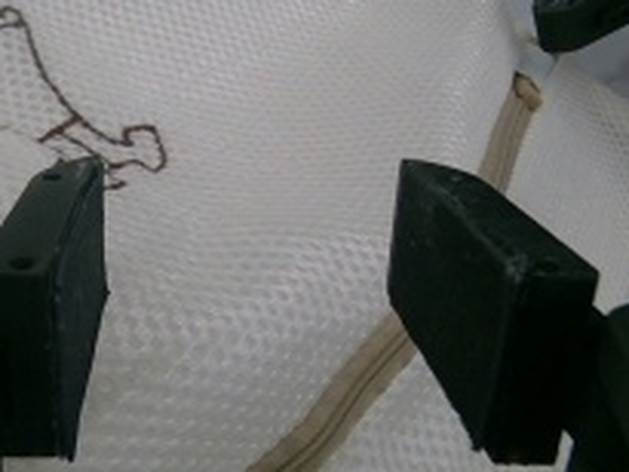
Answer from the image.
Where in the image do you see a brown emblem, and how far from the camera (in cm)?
29,87, 18.1 cm
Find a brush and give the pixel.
I can't tell, because I don't see any brush.
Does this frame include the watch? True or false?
false
